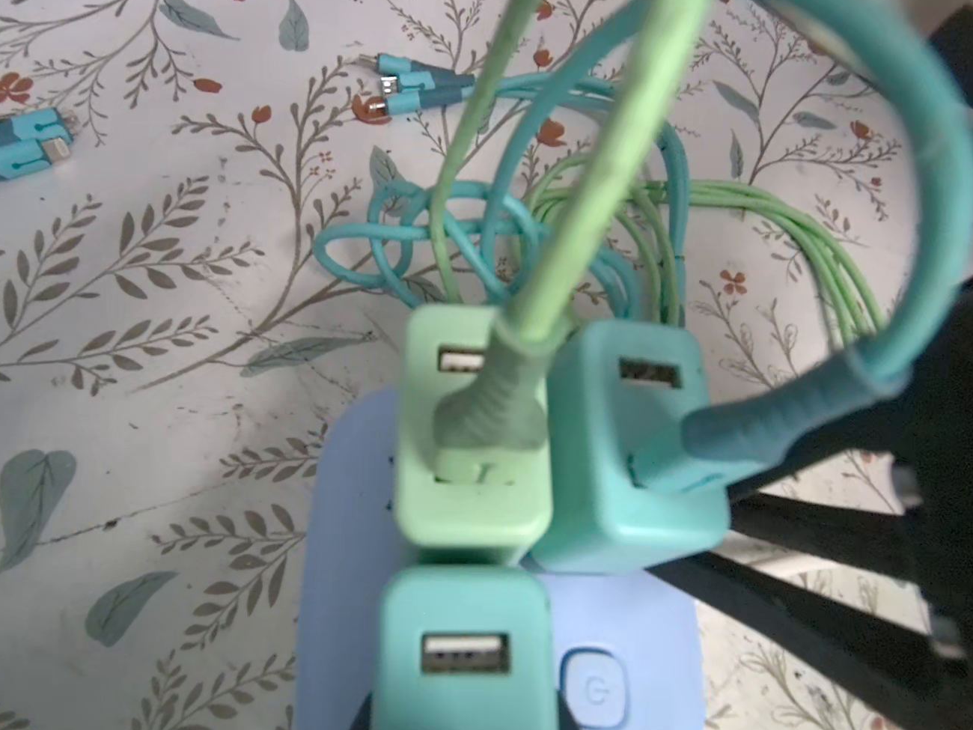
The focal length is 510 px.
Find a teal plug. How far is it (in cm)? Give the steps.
Pixel: (467, 704)
Edges: (371, 721), (557, 722)
Apparent size = sqrt((557 - 371)^2 + (722 - 721)^2) = 186 px
Actual size: about 2.5 cm
Distance = focal length * actual size / apparent size = 510 * 2.5 / 186 = 6.9 cm
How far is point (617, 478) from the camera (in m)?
0.083
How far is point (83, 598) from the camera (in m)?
0.133
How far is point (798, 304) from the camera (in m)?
0.207
